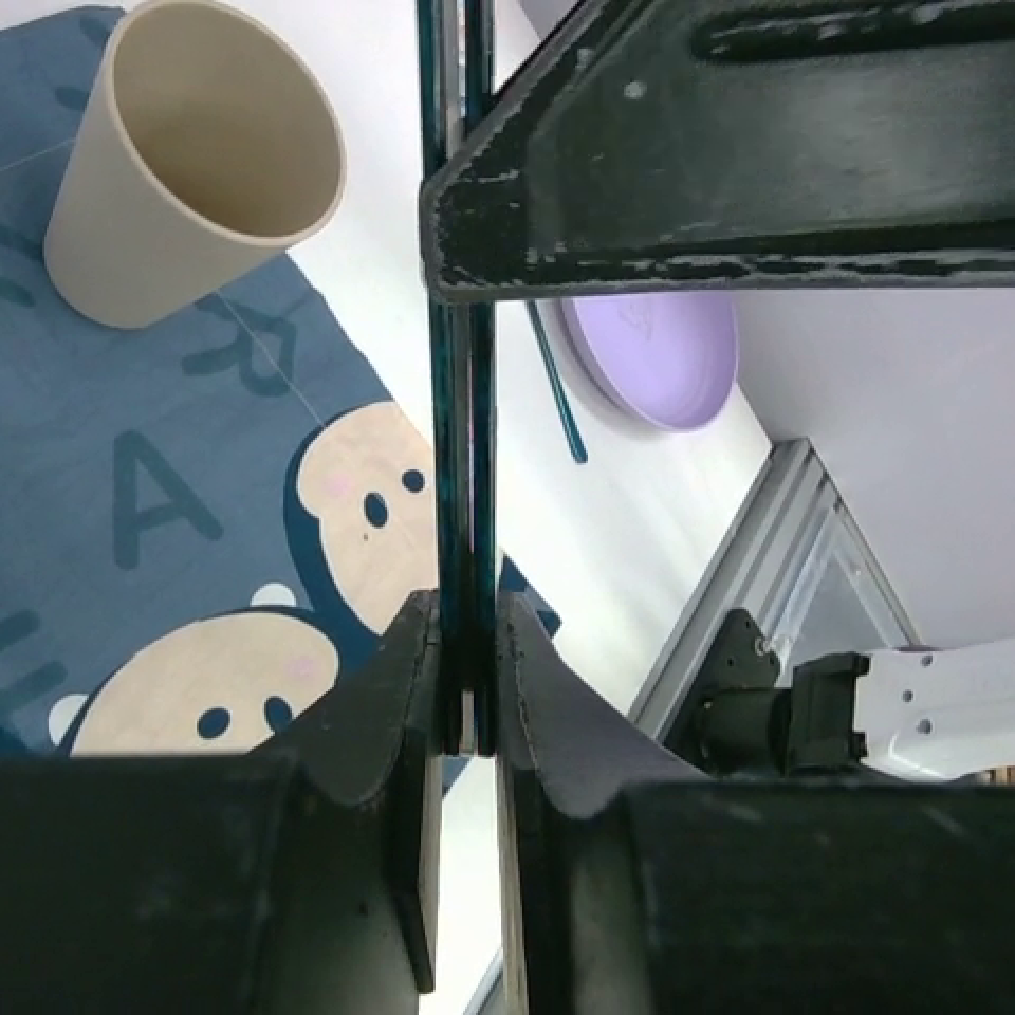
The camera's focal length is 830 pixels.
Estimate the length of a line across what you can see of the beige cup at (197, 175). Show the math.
Real span ~ 8.4 cm
Edge pixels: (78, 135), (327, 220)
Apparent span = sqrt((327 - 78)**2 + (220 - 135)**2) = 263 px
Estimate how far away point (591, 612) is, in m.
0.54
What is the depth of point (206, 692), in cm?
36.6
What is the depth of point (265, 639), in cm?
38.8
